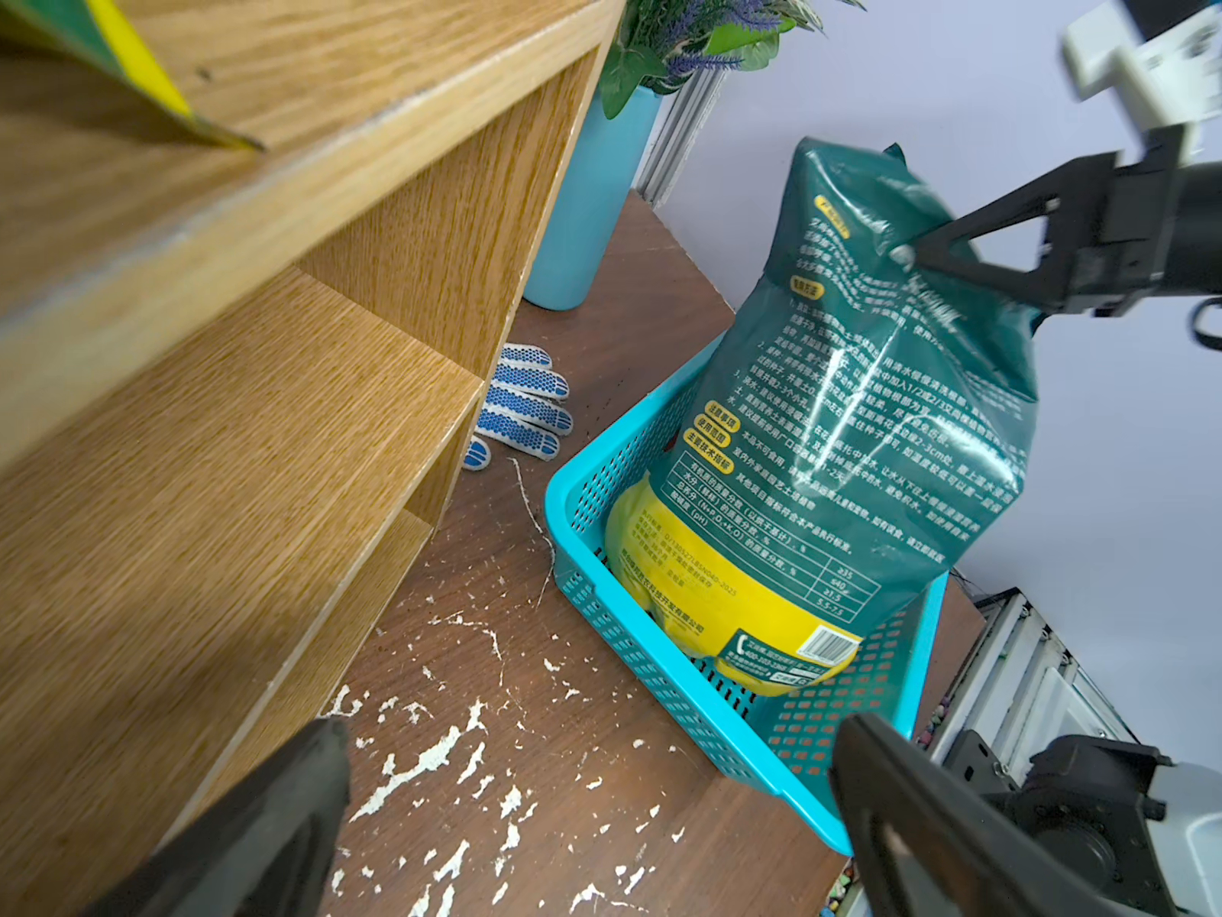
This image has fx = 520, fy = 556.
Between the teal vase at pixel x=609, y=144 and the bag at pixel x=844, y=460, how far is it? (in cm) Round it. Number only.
30

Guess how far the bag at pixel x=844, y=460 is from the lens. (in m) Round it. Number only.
0.30

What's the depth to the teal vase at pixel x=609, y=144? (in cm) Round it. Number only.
43

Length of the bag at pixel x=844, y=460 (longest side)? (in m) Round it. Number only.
0.27

